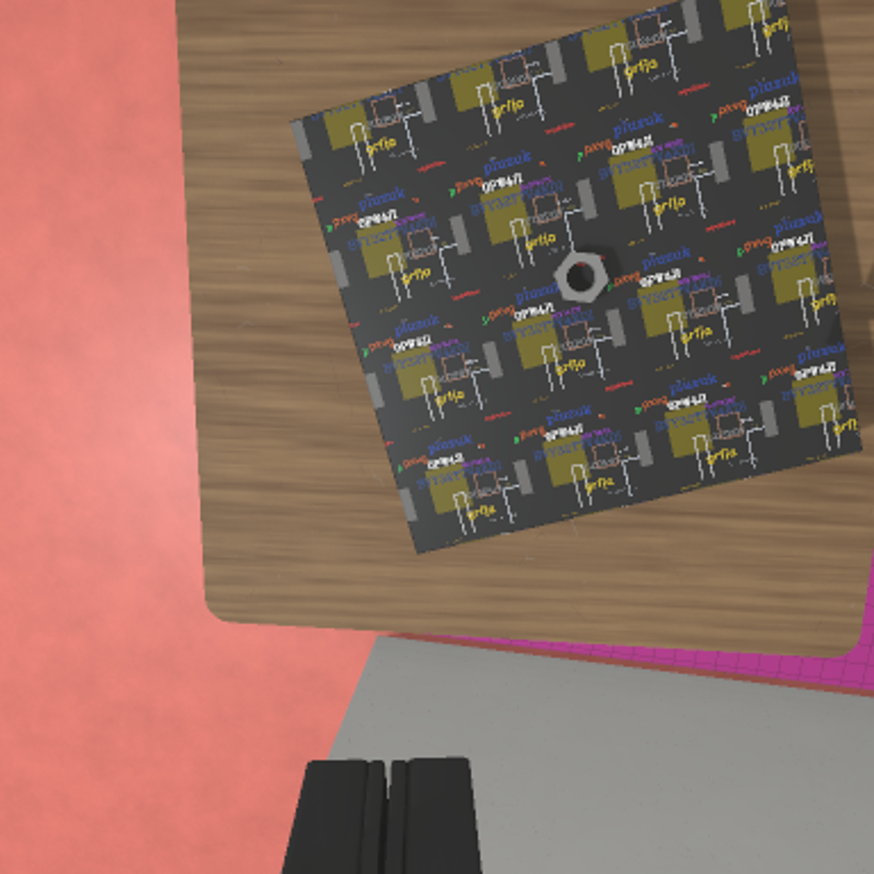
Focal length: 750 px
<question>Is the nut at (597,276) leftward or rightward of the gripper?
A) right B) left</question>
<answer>A) right</answer>
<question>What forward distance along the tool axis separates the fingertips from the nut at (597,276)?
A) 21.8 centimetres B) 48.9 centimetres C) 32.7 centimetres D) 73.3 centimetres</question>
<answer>A) 21.8 centimetres</answer>
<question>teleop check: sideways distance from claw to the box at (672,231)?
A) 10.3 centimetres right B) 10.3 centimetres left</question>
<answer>A) 10.3 centimetres right</answer>
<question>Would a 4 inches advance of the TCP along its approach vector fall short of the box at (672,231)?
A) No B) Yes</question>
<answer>B) Yes</answer>
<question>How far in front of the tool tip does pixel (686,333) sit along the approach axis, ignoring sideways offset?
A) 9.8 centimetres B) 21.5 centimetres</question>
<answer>B) 21.5 centimetres</answer>
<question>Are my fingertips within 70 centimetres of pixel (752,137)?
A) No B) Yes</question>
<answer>B) Yes</answer>
